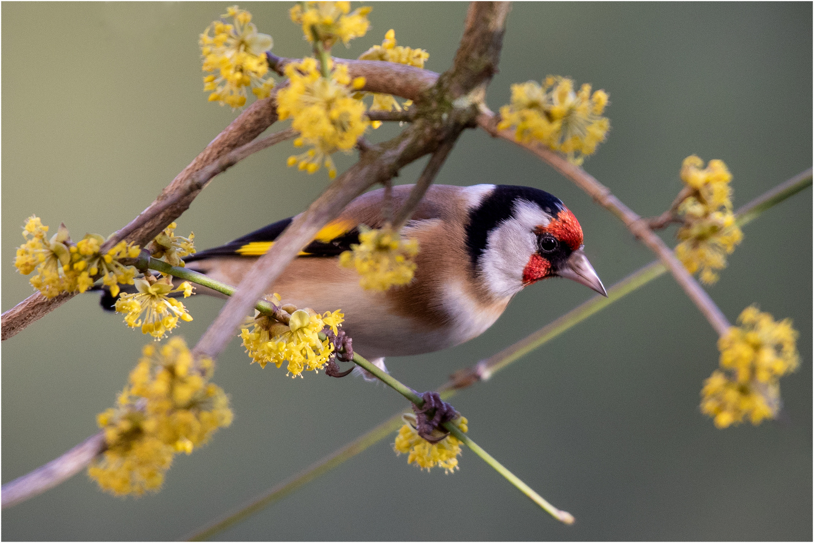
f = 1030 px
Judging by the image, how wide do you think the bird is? 4.3cm
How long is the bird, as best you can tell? 12.7cm
